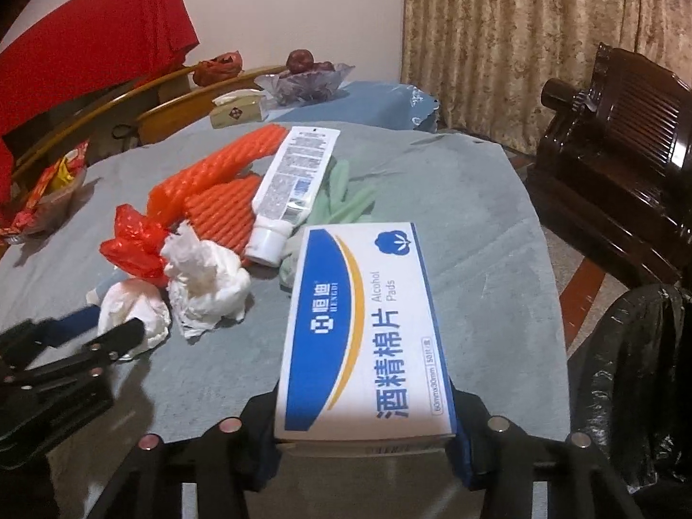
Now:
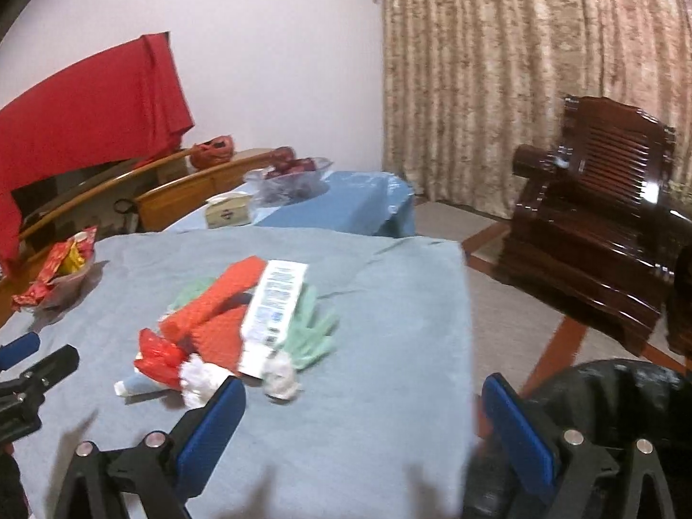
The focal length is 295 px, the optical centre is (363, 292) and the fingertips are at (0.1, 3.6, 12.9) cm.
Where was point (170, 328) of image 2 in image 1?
[156, 197]
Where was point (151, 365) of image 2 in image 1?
[123, 248]
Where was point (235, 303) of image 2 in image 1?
[245, 172]
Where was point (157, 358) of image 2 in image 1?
[135, 242]
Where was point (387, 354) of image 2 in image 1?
[444, 238]
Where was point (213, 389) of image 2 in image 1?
[205, 268]
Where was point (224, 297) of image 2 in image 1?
[232, 162]
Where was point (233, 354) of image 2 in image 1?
[240, 232]
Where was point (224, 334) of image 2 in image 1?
[229, 207]
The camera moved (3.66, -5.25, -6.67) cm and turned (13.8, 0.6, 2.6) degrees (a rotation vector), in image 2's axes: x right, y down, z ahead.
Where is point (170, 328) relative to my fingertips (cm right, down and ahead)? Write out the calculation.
Match in image 1: (156, 197)
Lens distortion: too large to triangulate
Estimated depth ~ 23.6 cm
Right of the camera ~ -18.5 cm
Down from the camera ~ 3.4 cm
Offset = (right, down, depth) - fingertips = (-18.5, 3.4, 23.6) - (0.1, 3.6, 12.9) = (-18.6, -0.2, 10.7) cm
If I closed now, would that point be between the fingertips? no
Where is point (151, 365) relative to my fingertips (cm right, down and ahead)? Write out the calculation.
Match in image 1: (123, 248)
Lens distortion: too large to triangulate
Estimated depth ~ 21.6 cm
Right of the camera ~ -19.8 cm
Down from the camera ~ 6.8 cm
Offset = (right, down, depth) - fingertips = (-19.8, 6.8, 21.6) - (0.1, 3.6, 12.9) = (-19.9, 3.2, 8.7) cm
If I closed now, would that point be between the fingertips? no
